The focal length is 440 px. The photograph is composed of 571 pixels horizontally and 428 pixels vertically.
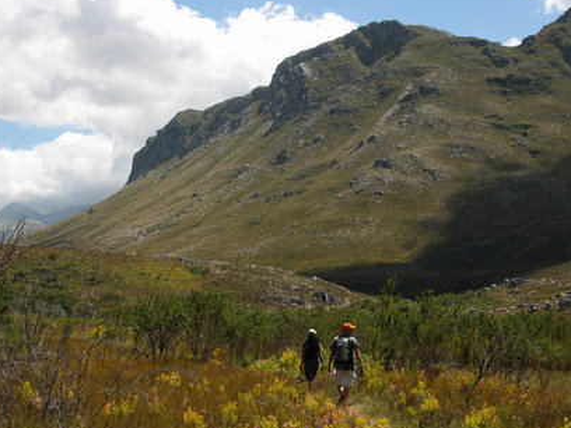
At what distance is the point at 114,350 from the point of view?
13.6 meters

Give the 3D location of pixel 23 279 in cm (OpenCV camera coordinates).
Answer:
(-1990, 498, 3184)

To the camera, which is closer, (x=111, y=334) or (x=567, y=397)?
(x=567, y=397)

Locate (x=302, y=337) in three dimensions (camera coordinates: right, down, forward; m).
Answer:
(0.65, 4.87, 16.94)

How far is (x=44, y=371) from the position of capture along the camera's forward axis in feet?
23.3

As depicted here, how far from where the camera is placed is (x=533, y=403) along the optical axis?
7561mm

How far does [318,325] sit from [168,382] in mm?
9824

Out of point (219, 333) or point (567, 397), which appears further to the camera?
point (219, 333)

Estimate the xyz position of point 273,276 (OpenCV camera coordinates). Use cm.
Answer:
(-139, 691, 4758)

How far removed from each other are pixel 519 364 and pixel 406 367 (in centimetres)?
304

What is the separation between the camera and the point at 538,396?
829 centimetres

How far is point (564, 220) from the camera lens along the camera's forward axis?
82.8 m

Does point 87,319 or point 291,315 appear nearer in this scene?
point 291,315

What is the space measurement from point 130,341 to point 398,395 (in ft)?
37.6

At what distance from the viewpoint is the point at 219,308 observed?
14.4 m

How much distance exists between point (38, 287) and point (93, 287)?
3.87 meters

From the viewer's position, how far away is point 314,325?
55.4 ft

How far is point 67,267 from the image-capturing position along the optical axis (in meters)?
36.3

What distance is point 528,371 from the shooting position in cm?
1350

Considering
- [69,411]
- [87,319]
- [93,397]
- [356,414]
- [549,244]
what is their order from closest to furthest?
1. [69,411]
2. [93,397]
3. [356,414]
4. [87,319]
5. [549,244]

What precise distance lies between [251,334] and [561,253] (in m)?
74.2

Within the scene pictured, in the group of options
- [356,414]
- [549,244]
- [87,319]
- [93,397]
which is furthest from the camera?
[549,244]

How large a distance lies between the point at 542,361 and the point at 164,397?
12.1 metres
